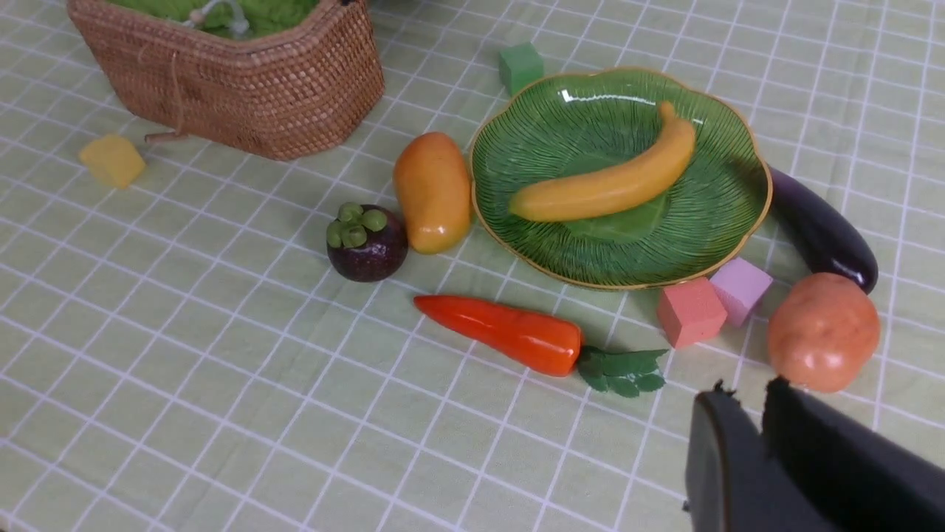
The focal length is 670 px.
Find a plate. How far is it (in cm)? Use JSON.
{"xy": [576, 124], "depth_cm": 63.9}
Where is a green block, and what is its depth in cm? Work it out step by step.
Location: (520, 60)
Edges: (500, 77), (538, 53)
Apparent size = sqrt((538 - 500)^2 + (77 - 53)^2) = 45 px
Real size ≈ 4.4 cm
Distance from the camera = focal length * real size / apparent size = 670 * 4.4 / 45 = 65.5 cm
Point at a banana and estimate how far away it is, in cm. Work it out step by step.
Location: (592, 194)
Edges: (542, 222), (693, 127)
Apparent size = sqrt((693 - 542)^2 + (222 - 127)^2) = 178 px
Real size ≈ 15.4 cm
Distance from the camera = focal length * real size / apparent size = 670 * 15.4 / 178 = 58.0 cm
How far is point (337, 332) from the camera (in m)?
0.54
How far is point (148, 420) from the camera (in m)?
0.51
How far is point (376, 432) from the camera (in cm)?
48.9
